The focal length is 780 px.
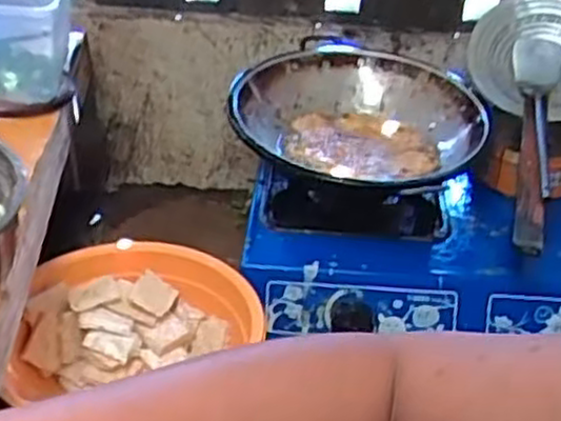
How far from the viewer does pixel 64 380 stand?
83.8 centimetres

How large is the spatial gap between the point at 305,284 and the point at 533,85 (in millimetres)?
448

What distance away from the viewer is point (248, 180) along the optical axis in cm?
127.0

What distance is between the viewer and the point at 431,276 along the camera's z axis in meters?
0.858

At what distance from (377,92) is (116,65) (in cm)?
39.8

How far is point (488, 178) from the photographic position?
0.985m

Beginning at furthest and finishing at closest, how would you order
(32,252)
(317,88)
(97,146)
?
(97,146), (317,88), (32,252)

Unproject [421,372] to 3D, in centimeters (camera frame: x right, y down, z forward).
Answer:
(7.1, 8.2, 39.4)

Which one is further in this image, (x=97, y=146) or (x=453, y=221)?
(x=97, y=146)

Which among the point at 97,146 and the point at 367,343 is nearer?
the point at 367,343

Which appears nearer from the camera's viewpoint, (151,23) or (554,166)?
(554,166)

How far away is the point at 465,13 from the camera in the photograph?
44.83 inches

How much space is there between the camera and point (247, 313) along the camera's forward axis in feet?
2.818

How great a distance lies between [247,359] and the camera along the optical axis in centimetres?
38.9

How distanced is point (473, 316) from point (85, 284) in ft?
1.408

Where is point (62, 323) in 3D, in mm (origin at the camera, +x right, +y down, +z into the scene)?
(-231, 120, 839)

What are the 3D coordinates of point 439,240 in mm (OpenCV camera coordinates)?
(186, 35, 913)

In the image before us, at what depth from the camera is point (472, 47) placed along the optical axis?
1.134m

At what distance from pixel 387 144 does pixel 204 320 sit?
0.321m

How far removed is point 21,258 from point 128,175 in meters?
0.547

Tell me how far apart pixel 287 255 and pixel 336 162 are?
0.432ft

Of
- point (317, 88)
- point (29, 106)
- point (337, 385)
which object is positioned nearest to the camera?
point (337, 385)

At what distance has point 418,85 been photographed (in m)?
1.042
